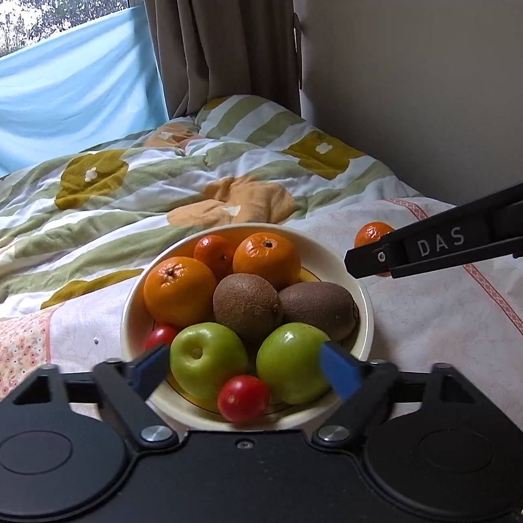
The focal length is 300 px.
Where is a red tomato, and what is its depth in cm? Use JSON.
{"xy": [243, 398], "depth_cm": 17.2}
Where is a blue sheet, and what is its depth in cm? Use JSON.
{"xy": [48, 105], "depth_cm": 97.6}
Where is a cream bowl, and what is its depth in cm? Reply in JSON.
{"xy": [367, 309], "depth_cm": 22.3}
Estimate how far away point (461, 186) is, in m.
0.69
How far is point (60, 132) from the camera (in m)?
1.08
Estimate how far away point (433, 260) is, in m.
0.09
